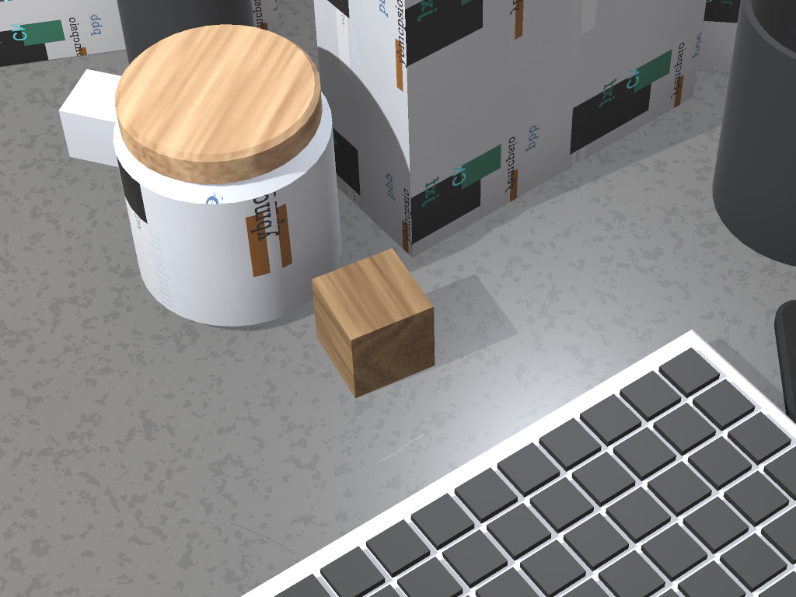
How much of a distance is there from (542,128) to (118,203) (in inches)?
7.22

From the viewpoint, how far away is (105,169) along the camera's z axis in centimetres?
74.2

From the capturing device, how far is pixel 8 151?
752mm

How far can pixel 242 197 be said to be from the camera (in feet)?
2.038

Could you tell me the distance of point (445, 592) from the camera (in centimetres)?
57.5

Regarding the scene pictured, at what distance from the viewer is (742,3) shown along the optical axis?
2.111 feet

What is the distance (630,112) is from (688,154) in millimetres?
31

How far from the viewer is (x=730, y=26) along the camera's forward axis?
75.2 cm

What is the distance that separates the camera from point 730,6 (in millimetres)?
744

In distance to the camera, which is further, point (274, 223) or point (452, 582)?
point (274, 223)

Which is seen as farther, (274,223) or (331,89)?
(331,89)

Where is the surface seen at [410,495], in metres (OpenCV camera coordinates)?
(0.005, 0.072, 0.622)

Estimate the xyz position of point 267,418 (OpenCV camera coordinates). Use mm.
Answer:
(-50, 46, 648)

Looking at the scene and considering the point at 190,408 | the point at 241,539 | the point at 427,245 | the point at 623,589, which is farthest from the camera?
the point at 427,245

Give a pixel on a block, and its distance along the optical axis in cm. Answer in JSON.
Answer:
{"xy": [374, 322], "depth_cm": 63.3}

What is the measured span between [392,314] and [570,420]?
77 millimetres

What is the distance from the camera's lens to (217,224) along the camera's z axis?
628 mm
